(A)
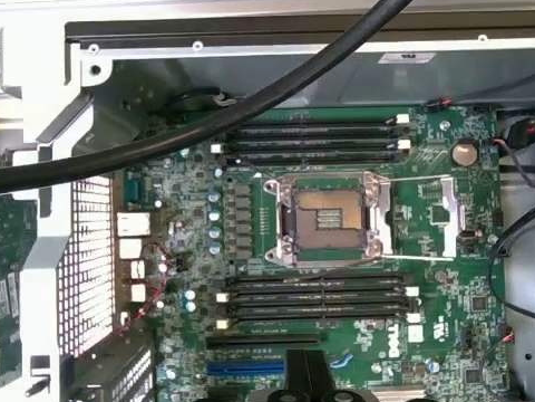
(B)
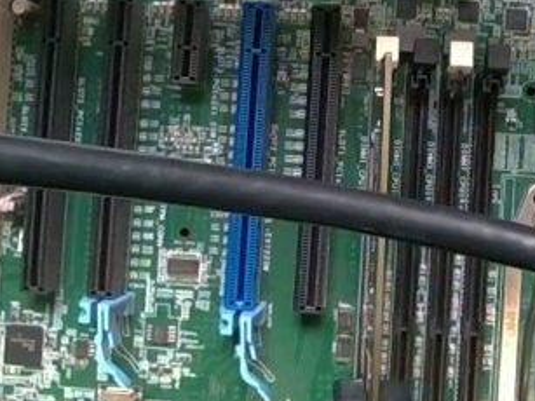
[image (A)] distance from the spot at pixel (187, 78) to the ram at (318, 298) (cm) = 19.6
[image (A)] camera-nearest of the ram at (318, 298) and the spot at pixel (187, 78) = spot at pixel (187, 78)
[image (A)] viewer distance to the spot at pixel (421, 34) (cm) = 21.0
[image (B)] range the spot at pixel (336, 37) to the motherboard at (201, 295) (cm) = 8.8
